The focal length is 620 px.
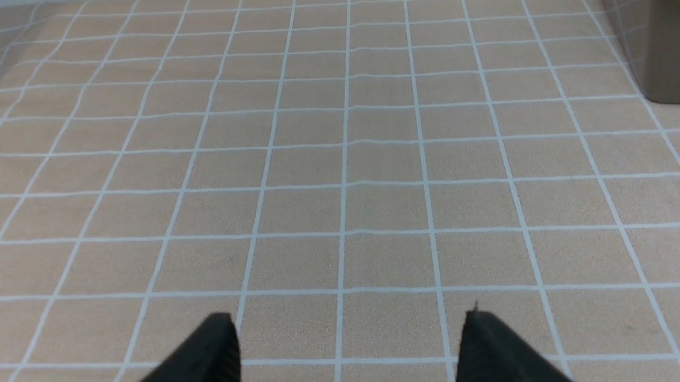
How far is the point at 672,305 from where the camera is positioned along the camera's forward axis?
0.283 metres

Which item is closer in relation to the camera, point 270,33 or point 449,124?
point 449,124

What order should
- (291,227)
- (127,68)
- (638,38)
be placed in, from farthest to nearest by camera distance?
(127,68) > (638,38) > (291,227)

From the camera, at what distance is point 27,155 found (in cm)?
39.7

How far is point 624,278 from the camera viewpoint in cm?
29.7

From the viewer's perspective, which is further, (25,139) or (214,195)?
(25,139)

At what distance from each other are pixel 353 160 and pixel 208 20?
0.750 feet

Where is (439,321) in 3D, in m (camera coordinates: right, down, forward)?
(0.046, 0.060, 0.284)

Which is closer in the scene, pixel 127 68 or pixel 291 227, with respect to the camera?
pixel 291 227

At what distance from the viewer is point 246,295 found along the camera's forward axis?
0.992 ft

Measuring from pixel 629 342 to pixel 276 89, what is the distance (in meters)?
0.279

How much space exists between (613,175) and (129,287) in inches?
10.56

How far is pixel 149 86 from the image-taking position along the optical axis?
0.452 metres

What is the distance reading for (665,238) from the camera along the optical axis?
0.314m

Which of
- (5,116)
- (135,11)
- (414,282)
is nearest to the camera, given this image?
(414,282)

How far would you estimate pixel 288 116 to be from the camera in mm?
417

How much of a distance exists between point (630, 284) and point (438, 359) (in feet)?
0.332

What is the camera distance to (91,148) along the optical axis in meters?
0.400

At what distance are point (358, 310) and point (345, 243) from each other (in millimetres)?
44

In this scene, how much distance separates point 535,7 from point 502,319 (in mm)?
318

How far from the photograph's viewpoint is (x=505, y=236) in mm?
322

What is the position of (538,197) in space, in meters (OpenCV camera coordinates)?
(0.109, 0.004, 0.342)

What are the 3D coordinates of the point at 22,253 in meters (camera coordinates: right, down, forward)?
(-0.169, 0.033, 0.331)
